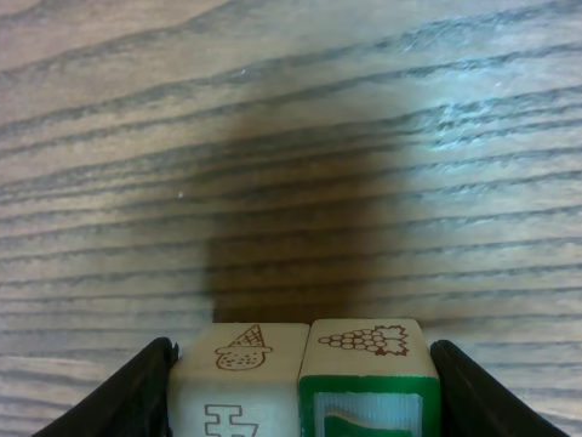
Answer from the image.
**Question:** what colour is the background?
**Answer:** it's greyish brown with darker streaks.

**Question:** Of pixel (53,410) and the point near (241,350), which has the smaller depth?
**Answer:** The point near (241,350)

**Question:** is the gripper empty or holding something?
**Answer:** holding something

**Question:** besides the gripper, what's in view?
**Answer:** two printed blocks, wood-grain surface

